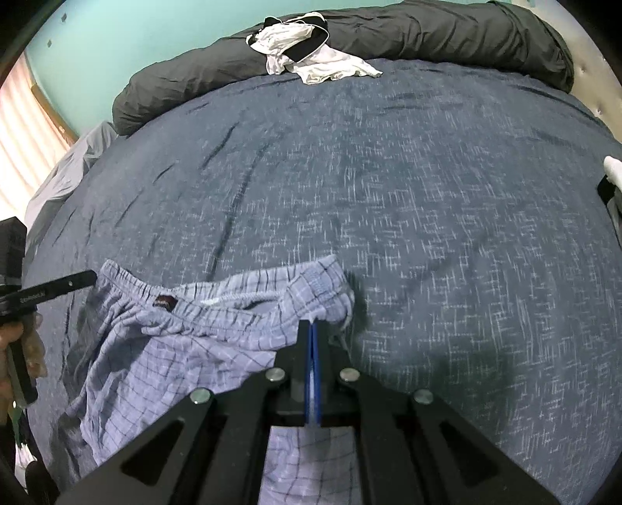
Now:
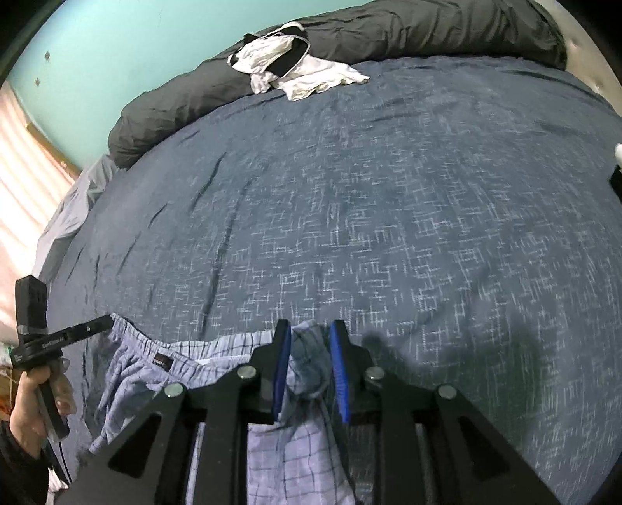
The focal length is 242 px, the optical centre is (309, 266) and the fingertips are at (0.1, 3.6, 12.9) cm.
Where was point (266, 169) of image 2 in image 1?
[282, 137]
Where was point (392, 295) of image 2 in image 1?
[404, 244]
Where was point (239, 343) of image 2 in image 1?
[253, 280]
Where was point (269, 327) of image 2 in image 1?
[285, 265]
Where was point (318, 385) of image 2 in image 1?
[343, 319]
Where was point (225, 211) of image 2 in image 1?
[242, 168]
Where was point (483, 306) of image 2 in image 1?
[483, 262]
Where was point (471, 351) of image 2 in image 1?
[475, 298]
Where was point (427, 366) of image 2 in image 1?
[438, 306]
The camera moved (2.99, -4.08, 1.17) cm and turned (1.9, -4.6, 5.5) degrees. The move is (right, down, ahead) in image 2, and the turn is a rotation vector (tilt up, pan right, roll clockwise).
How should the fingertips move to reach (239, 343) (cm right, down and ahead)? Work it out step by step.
Same point in image 1: (253, 280)
Lens distortion: too large to triangulate
Depth: about 16.9 cm
Right of the camera: about -5.2 cm
Down from the camera: about 5.8 cm
Offset = (right, down, depth) - fingertips = (-5.2, 5.8, 16.9) - (0.1, 3.6, 12.9) = (-5.3, 2.2, 4.0) cm
Between the fingers? no
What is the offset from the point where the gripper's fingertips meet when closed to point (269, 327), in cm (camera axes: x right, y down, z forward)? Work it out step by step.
Same point in image 1: (285, 265)
Lens distortion: small
With the camera's turn undone = (285, 265) rotated by (-1.9, 4.6, -5.5) degrees = (305, 274)
Parallax in y = 274 - 327 = -53 px
Pixels from centre = 274 - 266 = 8 px
Depth = (focal length * move down - pixels from centre * move ahead) / parallax = (242 * (-4.08) - 8 * 1.17) / (-53) = (-987.36 - 9.36) / (-53) = -996.72 / (-53) = 18.8 cm
Right of the camera: about -3.2 cm
Down from the camera: about 4.9 cm
Offset = (right, down, depth) - fingertips = (-3.2, 4.9, 18.8) - (0.1, 3.6, 12.9) = (-3.3, 1.3, 5.9) cm
Between the fingers? no
